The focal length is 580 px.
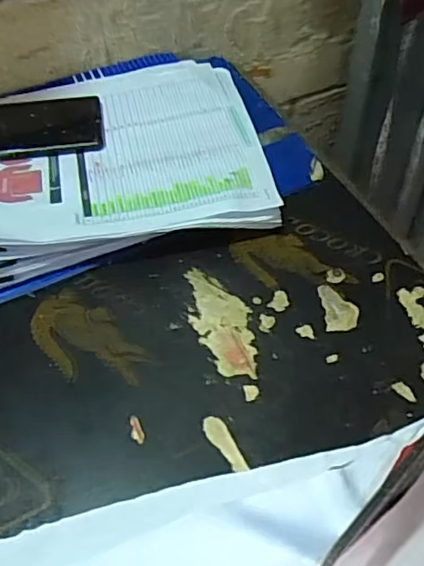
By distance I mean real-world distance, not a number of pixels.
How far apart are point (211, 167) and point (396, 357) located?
21.8 centimetres

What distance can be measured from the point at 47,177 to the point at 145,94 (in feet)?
0.467

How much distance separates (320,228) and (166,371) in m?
0.185

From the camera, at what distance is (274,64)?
709 mm

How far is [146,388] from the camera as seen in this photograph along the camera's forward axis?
405 mm

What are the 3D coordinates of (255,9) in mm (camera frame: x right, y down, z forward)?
(49, -303, 641)

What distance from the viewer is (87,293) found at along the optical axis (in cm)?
46.0

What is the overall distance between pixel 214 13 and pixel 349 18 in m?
0.189

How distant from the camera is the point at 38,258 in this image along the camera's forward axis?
1.492 ft

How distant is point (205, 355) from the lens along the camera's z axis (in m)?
0.420

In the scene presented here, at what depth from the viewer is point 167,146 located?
52.0 cm

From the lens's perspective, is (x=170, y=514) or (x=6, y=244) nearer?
(x=170, y=514)

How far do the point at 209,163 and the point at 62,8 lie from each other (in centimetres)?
21.7

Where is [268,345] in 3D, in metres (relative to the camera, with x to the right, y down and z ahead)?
(0.041, 0.045, 0.423)

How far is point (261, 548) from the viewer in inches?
13.03

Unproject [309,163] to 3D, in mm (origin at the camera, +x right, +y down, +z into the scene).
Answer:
(90, -110, 535)

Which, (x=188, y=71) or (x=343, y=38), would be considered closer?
(x=188, y=71)

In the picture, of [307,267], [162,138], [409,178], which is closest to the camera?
[307,267]

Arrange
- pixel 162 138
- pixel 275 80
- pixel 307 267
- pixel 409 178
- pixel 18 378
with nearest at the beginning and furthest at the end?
pixel 18 378 → pixel 307 267 → pixel 162 138 → pixel 275 80 → pixel 409 178

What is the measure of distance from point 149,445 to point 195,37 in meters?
0.454

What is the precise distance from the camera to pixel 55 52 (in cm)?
57.6

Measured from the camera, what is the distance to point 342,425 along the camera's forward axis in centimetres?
38.2

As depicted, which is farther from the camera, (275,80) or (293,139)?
(275,80)
